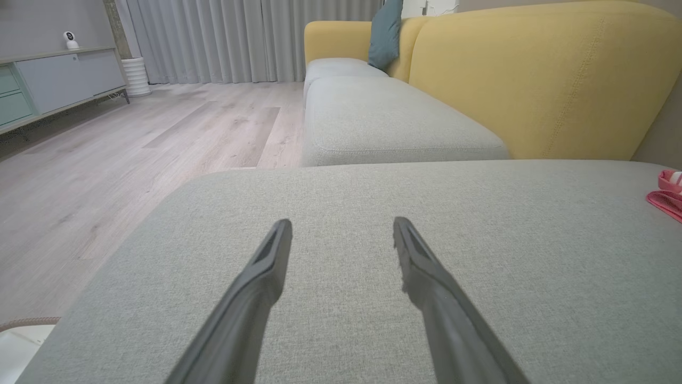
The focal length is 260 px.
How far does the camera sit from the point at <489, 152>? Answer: 0.688 m.
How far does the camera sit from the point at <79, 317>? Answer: 0.235 m.
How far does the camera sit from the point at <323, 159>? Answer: 0.654 m.
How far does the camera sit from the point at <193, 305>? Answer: 0.236 m.
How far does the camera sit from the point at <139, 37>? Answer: 3.052 m.
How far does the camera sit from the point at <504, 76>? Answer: 0.764 m.
